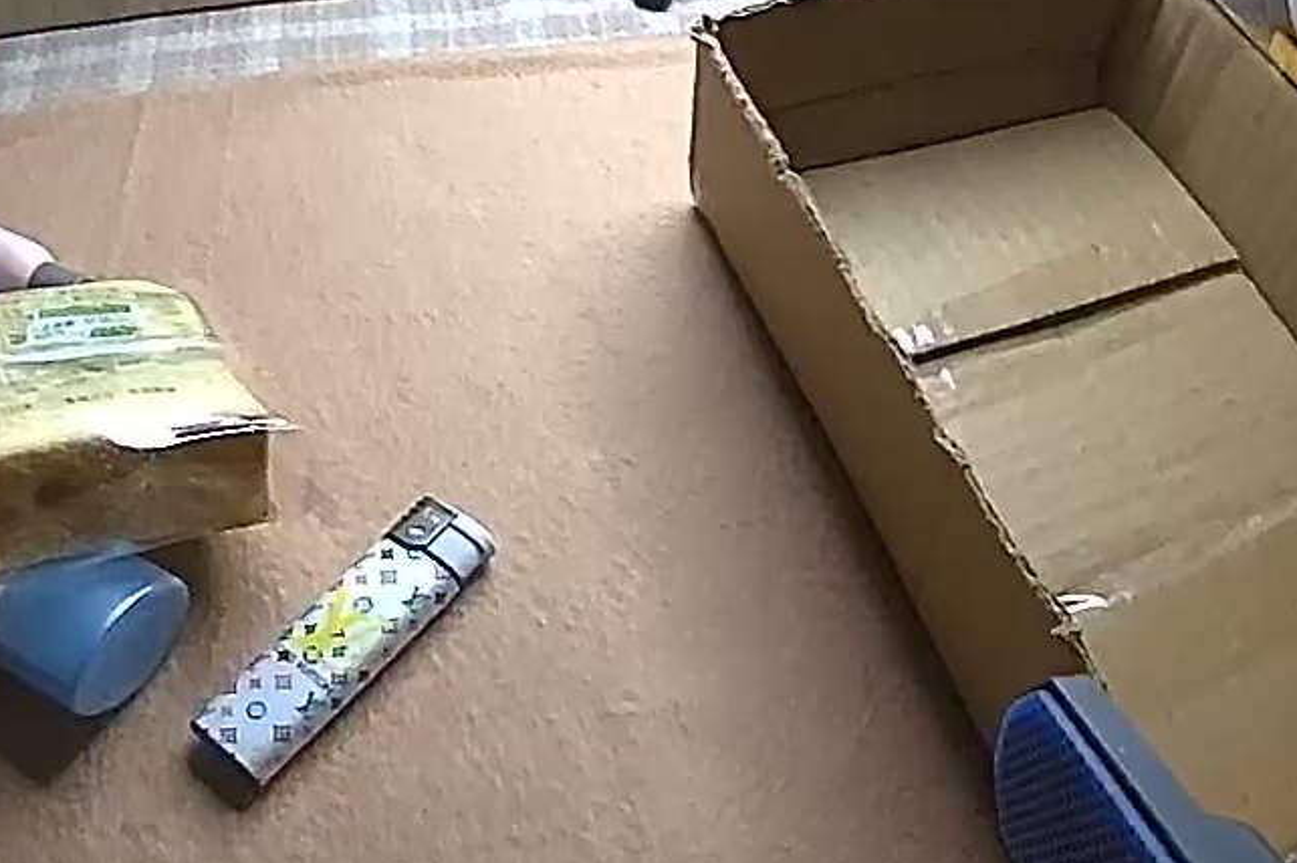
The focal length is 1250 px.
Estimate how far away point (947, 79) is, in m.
0.368
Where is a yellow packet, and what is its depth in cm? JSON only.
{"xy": [31, 426], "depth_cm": 26.6}
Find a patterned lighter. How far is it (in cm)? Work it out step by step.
Location: (347, 652)
Edge pixels: (202, 779), (471, 517)
Size in pixels = sqrt((471 - 202)^2 + (779 - 517)^2) = 376 px
True size: about 9.0 cm
Depth = focal length * true size / size in pixels = 1250 * 9.0 / 376 = 29.9 cm
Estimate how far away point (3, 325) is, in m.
0.303
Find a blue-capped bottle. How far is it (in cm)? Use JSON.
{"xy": [101, 628], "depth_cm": 26.5}
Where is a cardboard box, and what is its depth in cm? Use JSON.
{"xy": [888, 426], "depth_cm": 26.7}
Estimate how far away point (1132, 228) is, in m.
0.347
